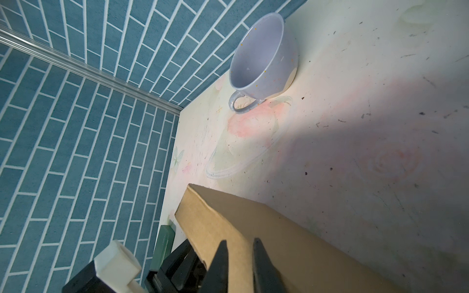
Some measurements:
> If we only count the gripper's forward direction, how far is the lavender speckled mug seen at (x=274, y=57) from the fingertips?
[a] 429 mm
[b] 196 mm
b
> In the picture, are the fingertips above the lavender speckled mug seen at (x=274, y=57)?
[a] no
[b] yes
a
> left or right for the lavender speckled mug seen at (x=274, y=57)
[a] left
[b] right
b
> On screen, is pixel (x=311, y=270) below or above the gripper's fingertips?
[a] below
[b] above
a
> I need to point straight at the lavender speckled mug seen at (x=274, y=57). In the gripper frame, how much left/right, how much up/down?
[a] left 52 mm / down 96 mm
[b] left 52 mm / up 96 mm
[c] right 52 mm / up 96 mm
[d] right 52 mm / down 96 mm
c
